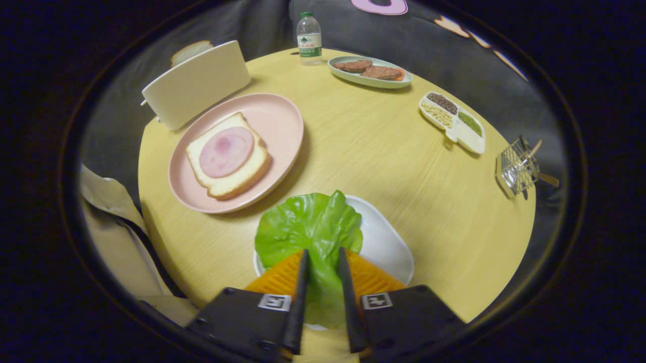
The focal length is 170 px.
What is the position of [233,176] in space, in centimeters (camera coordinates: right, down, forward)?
(-10.4, -1.4, 16.3)

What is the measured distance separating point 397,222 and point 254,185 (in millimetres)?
167

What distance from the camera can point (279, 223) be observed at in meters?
0.151

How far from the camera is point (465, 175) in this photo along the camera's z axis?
0.192 m

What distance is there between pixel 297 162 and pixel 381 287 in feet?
0.579

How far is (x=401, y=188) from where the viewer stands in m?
0.188

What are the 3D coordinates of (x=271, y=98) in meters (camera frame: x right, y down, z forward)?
(-0.085, -0.156, 0.206)

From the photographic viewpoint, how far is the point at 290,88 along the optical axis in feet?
0.914

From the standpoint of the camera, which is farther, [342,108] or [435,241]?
[342,108]

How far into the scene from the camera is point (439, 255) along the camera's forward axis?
15.1cm

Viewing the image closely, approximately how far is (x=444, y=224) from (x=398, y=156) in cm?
12.1

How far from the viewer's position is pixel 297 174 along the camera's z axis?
0.641 feet

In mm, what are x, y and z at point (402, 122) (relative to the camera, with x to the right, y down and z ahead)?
(123, -123, 233)

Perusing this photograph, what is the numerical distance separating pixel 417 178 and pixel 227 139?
0.254 m

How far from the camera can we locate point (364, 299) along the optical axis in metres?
0.063

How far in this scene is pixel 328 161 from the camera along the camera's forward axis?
20.4 cm

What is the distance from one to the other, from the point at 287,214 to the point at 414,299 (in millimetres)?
134

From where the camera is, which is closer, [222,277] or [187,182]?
[222,277]

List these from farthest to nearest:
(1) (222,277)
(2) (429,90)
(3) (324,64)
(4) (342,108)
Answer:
(3) (324,64), (2) (429,90), (4) (342,108), (1) (222,277)

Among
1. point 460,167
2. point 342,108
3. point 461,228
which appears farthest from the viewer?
point 342,108

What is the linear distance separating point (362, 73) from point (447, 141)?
0.243m

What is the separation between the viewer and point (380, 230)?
15.6 cm

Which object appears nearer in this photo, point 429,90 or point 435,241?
point 435,241
